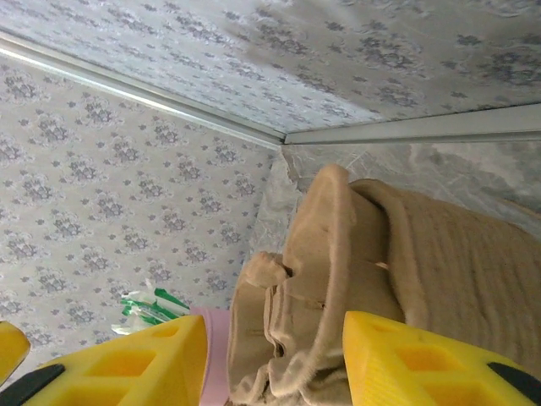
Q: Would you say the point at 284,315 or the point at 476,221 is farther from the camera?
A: point at 284,315
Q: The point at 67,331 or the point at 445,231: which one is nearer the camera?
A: point at 445,231
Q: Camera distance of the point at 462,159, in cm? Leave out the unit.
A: 28.0
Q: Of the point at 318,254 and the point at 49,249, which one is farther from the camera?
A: point at 49,249
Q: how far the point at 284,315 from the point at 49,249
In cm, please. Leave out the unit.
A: 62.8
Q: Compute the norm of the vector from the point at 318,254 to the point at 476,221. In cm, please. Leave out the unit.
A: 8.5
